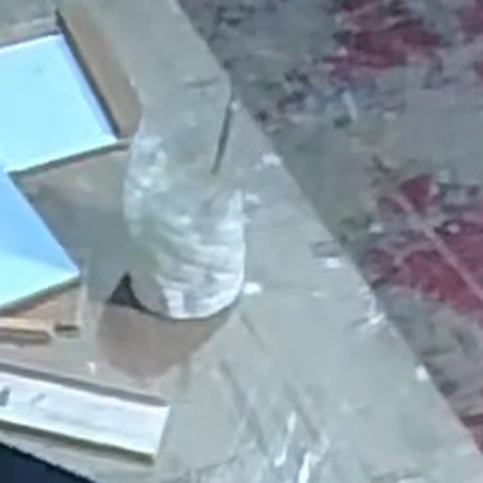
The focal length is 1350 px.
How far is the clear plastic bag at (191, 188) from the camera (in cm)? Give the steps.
Opposite edges: (178, 91), (196, 319)
Real size ≈ 12.3 cm
Size in the image = sqrt((196 - 178)^2 + (319 - 91)^2) = 229 px
Distance = focal length * real size / size in the image = 1350 * 12.3 / 229 = 72.5 cm
